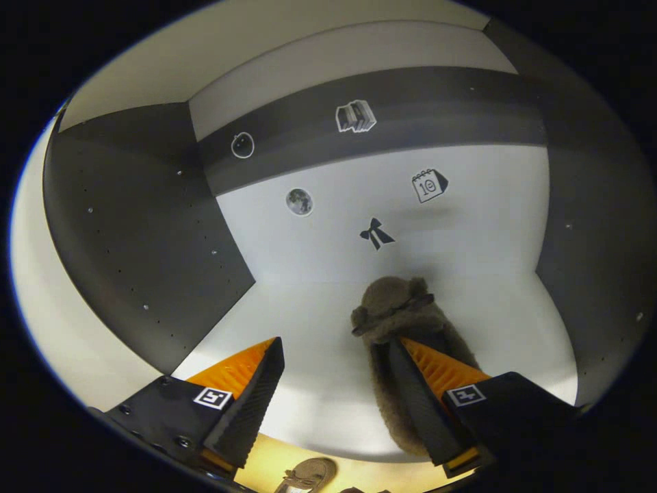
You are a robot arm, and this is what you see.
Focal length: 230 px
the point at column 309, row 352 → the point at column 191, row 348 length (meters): 0.195
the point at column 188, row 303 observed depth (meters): 0.271
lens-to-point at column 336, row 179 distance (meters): 0.257
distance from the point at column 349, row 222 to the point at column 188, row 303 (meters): 0.274
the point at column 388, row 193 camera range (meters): 0.245
